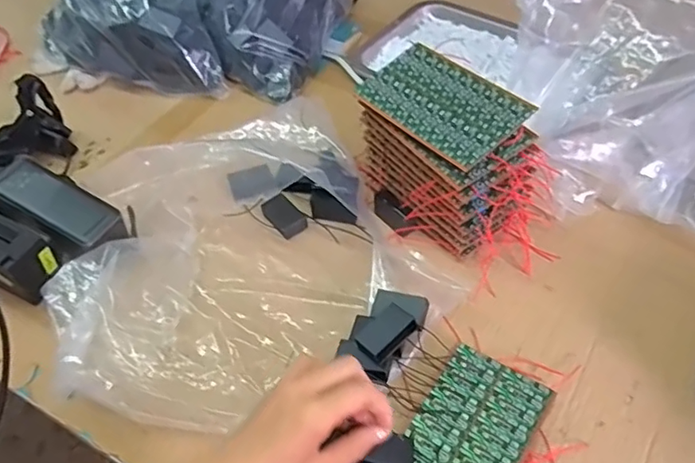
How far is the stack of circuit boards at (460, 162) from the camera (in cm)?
57.3
